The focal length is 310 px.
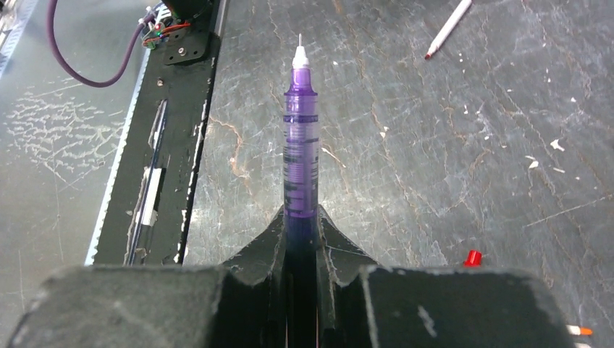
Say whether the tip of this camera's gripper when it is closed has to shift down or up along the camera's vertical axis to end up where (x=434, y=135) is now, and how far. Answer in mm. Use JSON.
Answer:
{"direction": "up", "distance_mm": 54}

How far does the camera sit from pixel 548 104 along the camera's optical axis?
27.3cm

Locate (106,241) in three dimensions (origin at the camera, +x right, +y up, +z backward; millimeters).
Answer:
(-231, -76, -360)

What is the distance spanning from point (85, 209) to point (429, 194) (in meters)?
0.40

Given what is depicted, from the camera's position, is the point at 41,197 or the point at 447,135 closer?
the point at 447,135

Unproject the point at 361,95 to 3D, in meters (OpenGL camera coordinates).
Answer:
(0.060, 0.085, -0.333)

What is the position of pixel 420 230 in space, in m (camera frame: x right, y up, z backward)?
(0.098, -0.048, -0.266)

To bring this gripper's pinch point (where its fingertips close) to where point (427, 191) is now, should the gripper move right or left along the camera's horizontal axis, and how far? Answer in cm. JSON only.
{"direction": "right", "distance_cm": 11.0}

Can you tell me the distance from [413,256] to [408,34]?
23.9 cm

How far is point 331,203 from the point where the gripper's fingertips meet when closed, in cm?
15.2

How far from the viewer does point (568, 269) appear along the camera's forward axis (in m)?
0.23

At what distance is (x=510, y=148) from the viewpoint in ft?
0.88

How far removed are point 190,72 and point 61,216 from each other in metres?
0.25

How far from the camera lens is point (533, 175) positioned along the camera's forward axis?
256mm

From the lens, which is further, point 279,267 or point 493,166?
point 493,166

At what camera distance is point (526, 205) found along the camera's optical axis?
249mm

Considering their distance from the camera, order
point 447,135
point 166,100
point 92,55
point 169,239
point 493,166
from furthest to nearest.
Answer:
point 92,55
point 166,100
point 169,239
point 447,135
point 493,166

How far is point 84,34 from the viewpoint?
0.55 m

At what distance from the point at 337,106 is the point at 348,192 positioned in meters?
0.10

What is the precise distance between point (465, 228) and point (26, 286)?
487 mm

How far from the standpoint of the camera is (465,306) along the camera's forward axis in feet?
0.10

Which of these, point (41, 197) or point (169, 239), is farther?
point (41, 197)

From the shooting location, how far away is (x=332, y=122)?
0.33 metres

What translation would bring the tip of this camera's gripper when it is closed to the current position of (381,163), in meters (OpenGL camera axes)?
(0.074, 0.028, -0.149)

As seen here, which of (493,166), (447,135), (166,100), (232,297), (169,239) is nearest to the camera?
(232,297)

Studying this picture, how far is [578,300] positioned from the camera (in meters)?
0.22
